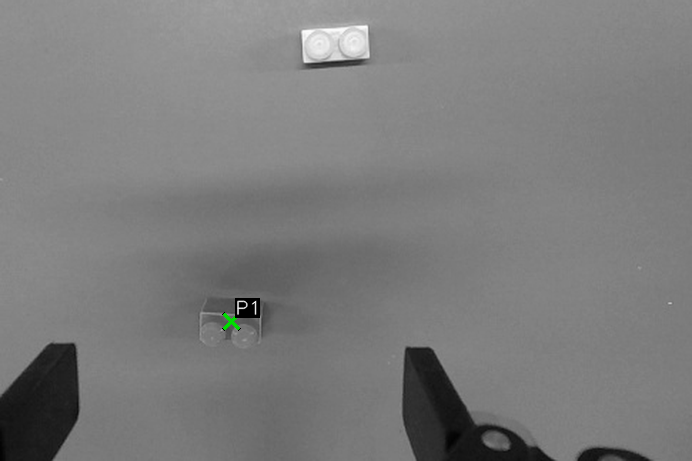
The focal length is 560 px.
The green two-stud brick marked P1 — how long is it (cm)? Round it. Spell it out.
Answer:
seven centimetres
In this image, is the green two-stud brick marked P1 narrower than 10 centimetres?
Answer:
yep
